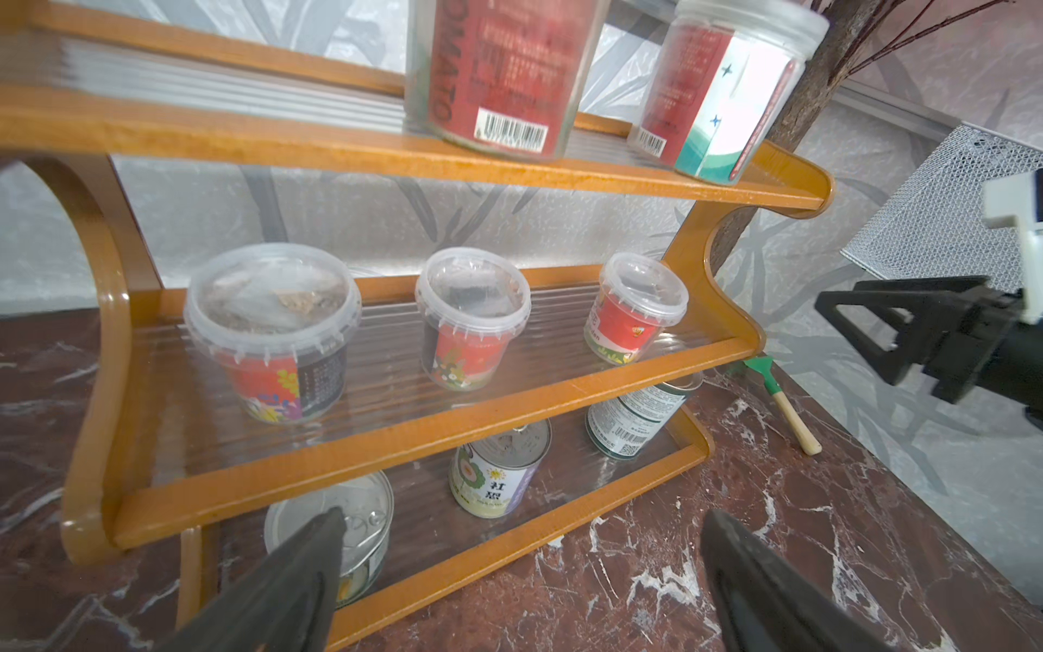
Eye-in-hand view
Question: Of the red-labelled cup at (x=472, y=290) and the can at (x=494, y=465), which has the smaller depth?
Answer: the red-labelled cup

Question: How wide is the red-labelled cup at (x=472, y=290), for grasping purposes? Give it in cm.
Answer: 5.9 cm

Question: how far apart the can at (x=494, y=465) and the red-labelled cup at (x=472, y=290)
Give it in cm.
Answer: 12.9 cm

